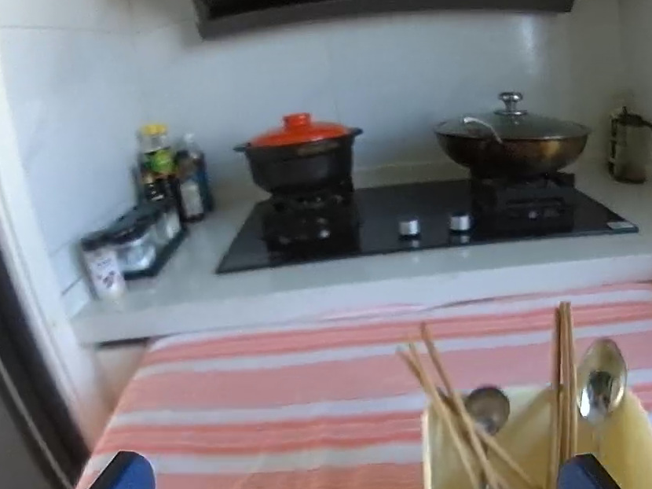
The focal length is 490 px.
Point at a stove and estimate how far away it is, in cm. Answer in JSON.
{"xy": [346, 222], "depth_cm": 89.7}
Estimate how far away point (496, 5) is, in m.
0.915
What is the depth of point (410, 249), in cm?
77.6
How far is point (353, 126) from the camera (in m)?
1.128
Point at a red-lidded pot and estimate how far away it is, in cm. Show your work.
Pixel: (302, 158)
Opposite edges: (244, 154), (352, 154)
Span in the image = 352 - 244 = 108 px
Real span ≈ 20.3 cm
Depth = focal length × real span / span in the image = 490 × 20.3 / 108 = 92.1 cm
